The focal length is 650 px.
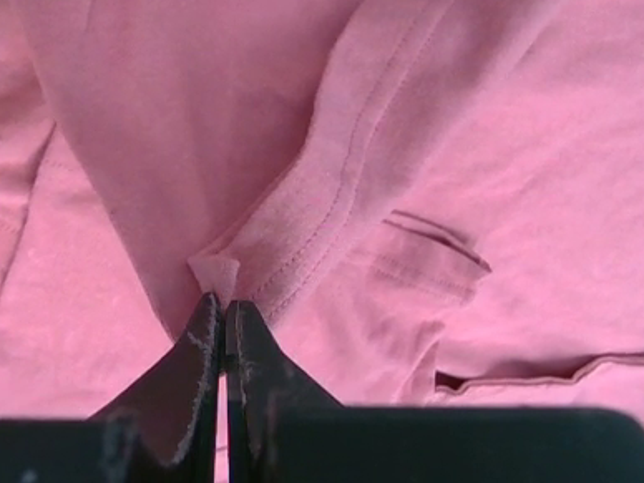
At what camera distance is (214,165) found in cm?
22.1

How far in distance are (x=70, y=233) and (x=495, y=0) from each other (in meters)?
0.170

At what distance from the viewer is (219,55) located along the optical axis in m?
0.212

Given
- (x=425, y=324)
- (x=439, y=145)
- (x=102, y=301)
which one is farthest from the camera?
(x=425, y=324)

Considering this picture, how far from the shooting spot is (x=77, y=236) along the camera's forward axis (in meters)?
0.240

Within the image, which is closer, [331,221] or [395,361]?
[331,221]

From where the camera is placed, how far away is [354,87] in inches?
8.59

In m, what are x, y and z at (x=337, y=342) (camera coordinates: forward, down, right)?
(0.298, 0.046, 0.006)

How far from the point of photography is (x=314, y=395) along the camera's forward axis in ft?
0.294

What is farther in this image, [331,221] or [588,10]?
[588,10]

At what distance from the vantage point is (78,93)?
7.82 inches

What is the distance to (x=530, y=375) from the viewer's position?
1.220 feet

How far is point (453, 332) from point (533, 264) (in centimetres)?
5.0

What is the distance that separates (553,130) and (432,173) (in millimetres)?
56

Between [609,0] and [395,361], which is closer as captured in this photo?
[609,0]

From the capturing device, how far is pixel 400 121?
223mm

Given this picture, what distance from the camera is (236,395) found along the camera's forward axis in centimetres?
8.8

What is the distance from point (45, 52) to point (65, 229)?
7.2 cm

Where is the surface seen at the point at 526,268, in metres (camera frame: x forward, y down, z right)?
(0.327, 0.013, 0.098)

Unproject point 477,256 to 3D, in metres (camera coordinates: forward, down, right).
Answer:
(0.299, 0.006, 0.068)

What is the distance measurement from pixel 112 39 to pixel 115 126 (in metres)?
0.028

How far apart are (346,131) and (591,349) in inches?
9.24

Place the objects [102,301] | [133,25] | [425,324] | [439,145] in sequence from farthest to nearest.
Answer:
[425,324] → [102,301] → [439,145] → [133,25]
